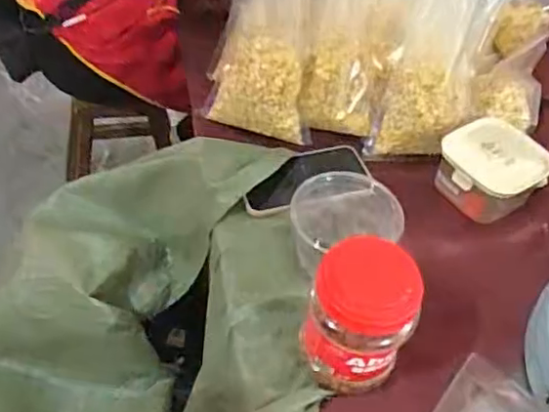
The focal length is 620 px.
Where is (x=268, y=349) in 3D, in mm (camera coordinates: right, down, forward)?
(-6, 139, 601)

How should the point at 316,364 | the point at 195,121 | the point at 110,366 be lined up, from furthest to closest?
1. the point at 195,121
2. the point at 110,366
3. the point at 316,364

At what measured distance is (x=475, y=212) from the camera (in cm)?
73.2

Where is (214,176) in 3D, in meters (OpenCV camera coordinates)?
(-0.068, -0.034, 0.698)

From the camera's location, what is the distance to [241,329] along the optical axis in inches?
23.91

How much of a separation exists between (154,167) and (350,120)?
24.8 centimetres

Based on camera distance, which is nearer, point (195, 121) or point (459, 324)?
point (459, 324)

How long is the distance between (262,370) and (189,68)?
0.550m

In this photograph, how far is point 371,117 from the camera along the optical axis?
770 millimetres

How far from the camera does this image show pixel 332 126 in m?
0.784

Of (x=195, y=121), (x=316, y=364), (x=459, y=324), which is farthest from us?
(x=195, y=121)

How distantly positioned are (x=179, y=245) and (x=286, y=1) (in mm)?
342

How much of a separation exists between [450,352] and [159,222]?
0.373 meters

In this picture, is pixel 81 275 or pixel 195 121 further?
pixel 195 121

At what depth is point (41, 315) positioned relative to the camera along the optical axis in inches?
27.25

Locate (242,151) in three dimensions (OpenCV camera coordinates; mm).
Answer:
(-38, -64, 736)

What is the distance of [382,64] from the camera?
2.544 ft

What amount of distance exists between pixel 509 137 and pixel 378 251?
319 millimetres

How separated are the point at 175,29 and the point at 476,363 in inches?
25.87

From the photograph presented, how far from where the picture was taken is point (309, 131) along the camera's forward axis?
785 millimetres

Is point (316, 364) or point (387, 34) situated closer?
point (316, 364)

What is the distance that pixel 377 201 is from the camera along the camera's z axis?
0.696 metres

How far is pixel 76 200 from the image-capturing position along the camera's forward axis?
2.641 feet
